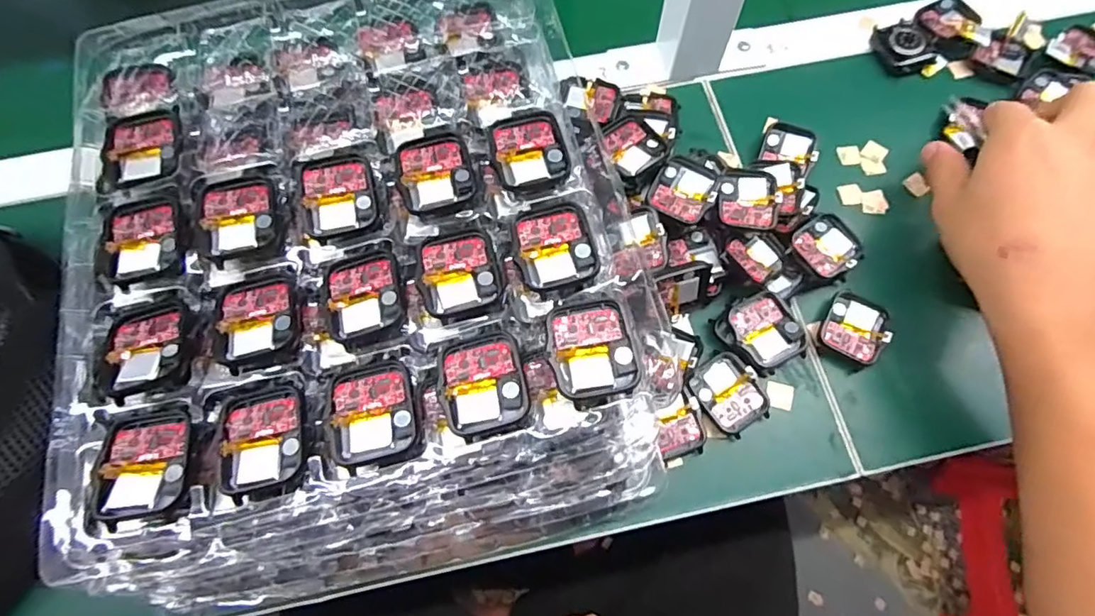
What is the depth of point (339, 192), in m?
0.266
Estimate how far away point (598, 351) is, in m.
0.234
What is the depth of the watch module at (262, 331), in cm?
24.9
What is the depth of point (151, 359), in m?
0.238
